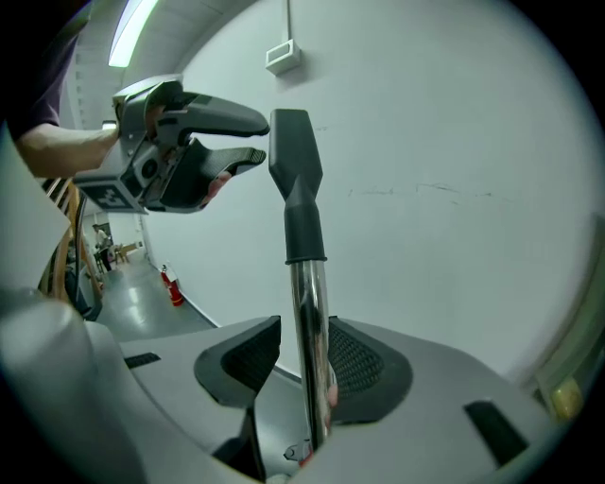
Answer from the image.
The chrome vacuum wand at <309, 331> — depth?
3.7 inches
What distance separates the nozzle at <295, 166> from the camera?
4.6 inches
Depth of the spot at pixel <204, 275> minus depth of the spot at pixel <383, 195>?
16.6 inches
The spot at pixel <229, 224> — depth?
19.3 inches
What's the distance from my viewpoint to the spot at pixel <380, 239>?
11.3 inches
Please tell me the depth of the spot at pixel <405, 298> as seen from the camera.
11.4 inches
